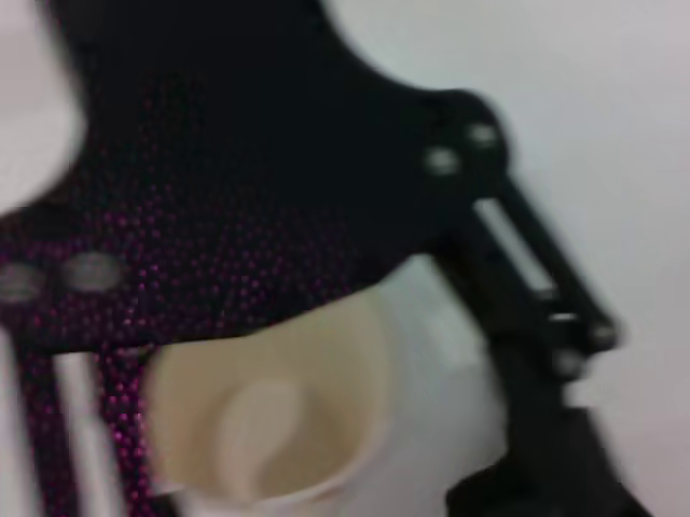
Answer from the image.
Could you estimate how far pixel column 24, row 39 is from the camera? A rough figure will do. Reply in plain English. The estimated depth of pixel column 24, row 39 from the camera is 34 centimeters.
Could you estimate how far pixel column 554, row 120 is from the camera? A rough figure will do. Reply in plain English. The estimated depth of pixel column 554, row 120 from the camera is 34 centimeters.
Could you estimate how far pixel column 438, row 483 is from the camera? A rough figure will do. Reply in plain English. The estimated depth of pixel column 438, row 483 from the camera is 23 centimeters.
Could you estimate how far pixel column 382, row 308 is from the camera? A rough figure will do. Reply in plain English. The estimated depth of pixel column 382, row 308 from the camera is 26 centimeters.
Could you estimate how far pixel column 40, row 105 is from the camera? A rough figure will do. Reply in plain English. The estimated depth of pixel column 40, row 105 from the camera is 31 centimeters.
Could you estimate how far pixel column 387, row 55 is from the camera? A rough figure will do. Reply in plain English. The estimated depth of pixel column 387, row 55 from the camera is 36 centimeters.
